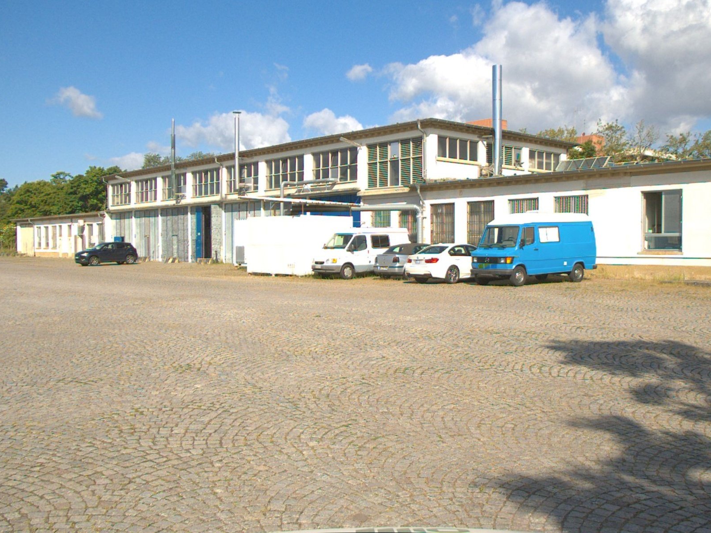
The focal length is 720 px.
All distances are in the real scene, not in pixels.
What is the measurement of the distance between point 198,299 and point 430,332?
29.1 feet

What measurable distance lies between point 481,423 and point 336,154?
3939 cm

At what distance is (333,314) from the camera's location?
1493 centimetres

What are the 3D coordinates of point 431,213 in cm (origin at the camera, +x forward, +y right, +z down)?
(3586, 380, -251)

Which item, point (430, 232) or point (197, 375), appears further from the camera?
point (430, 232)

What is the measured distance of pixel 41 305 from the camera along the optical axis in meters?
17.8

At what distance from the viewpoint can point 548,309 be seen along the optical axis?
16.2m

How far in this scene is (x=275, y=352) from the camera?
33.3 feet

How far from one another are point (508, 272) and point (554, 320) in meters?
10.1

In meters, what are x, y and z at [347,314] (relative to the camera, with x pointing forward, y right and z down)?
(14.75, -0.16, 0.94)

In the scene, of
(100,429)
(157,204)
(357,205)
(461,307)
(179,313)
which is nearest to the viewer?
(100,429)

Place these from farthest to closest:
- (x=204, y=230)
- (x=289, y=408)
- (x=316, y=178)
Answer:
(x=204, y=230), (x=316, y=178), (x=289, y=408)

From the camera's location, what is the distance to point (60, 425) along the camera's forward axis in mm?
6095

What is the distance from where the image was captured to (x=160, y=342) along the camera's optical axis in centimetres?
1082

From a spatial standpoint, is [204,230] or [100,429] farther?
[204,230]

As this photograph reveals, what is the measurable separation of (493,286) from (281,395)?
17.2m

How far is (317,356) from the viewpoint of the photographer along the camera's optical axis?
32.5 ft

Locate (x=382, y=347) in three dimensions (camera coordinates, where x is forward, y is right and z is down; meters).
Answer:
(10.73, 0.41, 1.15)

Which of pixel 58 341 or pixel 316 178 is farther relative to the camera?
pixel 316 178

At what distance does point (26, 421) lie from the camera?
625 centimetres

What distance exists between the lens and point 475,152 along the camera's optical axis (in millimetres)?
38600

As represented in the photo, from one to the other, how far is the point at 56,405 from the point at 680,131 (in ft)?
269

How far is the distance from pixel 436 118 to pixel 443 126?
1160 mm
